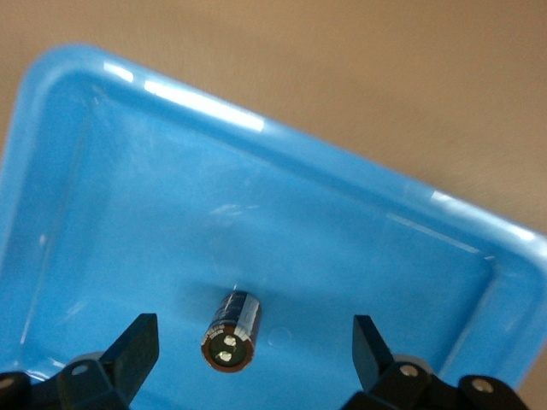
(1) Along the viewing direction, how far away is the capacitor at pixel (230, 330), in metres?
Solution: 0.185 metres.
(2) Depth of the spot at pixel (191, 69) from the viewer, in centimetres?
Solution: 20.7 centimetres.
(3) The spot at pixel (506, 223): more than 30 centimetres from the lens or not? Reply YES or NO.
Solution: NO.
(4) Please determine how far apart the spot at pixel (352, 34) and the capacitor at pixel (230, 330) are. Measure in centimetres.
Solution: 18.9 centimetres.
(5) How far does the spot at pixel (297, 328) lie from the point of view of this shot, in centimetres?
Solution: 23.3 centimetres.
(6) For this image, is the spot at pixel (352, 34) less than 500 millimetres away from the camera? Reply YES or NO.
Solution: YES.
